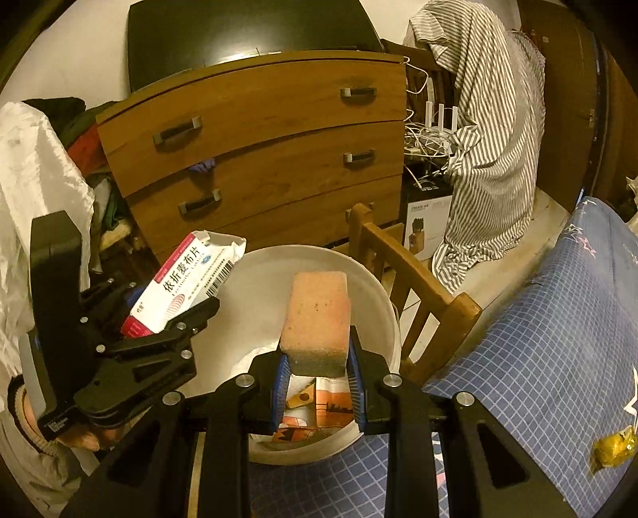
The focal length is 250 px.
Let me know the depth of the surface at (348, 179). 65.8 centimeters, roughly.
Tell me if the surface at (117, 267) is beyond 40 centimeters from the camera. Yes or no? Yes.
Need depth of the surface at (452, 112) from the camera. Around 76.5 centimeters.
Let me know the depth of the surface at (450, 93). Close to 86.7 centimeters.
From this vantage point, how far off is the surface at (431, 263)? It's 99.7 centimeters away.
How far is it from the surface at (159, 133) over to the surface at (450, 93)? They're about 128.5 centimeters apart.
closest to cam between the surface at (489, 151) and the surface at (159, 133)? Should be the surface at (159, 133).
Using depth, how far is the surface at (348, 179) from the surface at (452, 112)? They're about 65.5 centimeters apart.
